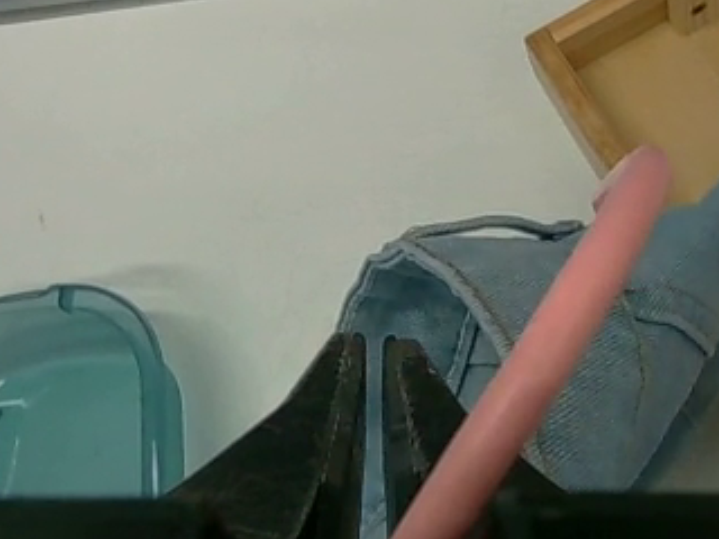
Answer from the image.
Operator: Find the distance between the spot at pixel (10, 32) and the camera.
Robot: Along the camera's viewing axis, the spot at pixel (10, 32) is 79.2 cm out.
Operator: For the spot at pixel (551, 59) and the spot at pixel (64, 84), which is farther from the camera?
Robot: Of the spot at pixel (551, 59) and the spot at pixel (64, 84), the more distant from the viewpoint is the spot at pixel (64, 84).
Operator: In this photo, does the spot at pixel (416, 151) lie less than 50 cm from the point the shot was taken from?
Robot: No.
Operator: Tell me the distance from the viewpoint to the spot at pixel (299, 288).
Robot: The z-distance from the camera to the spot at pixel (299, 288) is 63.3 cm.
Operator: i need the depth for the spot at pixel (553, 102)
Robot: The spot at pixel (553, 102) has a depth from the camera of 59.2 cm.
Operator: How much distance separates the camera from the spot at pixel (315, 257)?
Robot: Looking through the camera, the spot at pixel (315, 257) is about 63.5 cm away.
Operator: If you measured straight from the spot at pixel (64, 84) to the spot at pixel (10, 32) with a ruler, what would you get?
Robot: The actual distance between the spot at pixel (64, 84) and the spot at pixel (10, 32) is close to 9.1 cm.
